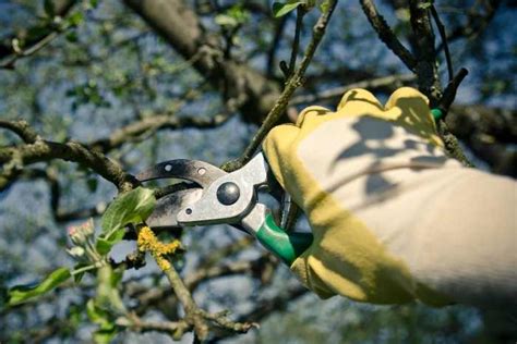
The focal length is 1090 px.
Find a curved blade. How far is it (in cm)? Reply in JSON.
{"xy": [183, 171], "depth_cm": 75.2}
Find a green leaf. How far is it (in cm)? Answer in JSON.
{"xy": [38, 289], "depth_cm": 61.2}
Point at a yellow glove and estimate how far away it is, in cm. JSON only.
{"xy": [361, 192], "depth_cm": 62.0}
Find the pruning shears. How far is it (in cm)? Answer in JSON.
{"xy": [224, 203], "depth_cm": 73.0}
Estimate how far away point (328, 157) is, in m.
0.637
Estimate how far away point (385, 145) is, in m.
0.635
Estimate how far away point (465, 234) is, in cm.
59.0
